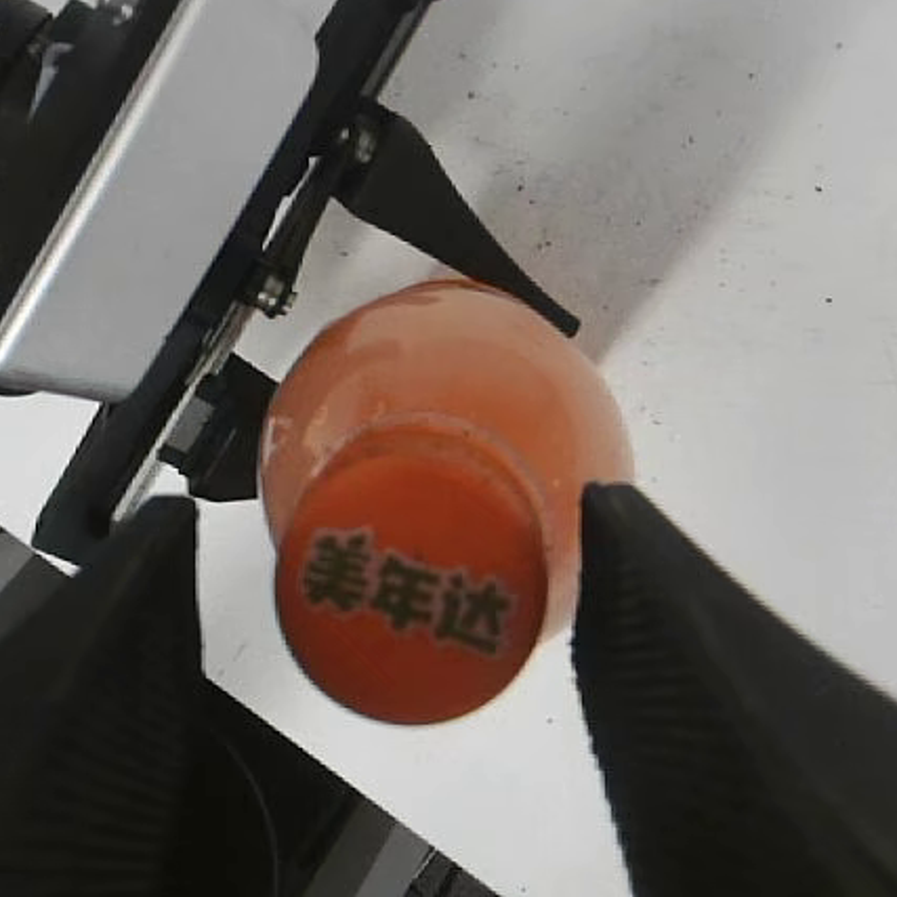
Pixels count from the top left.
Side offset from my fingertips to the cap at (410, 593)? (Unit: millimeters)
Right: 2 millimeters.
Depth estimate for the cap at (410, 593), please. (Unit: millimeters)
About 105 millimeters.
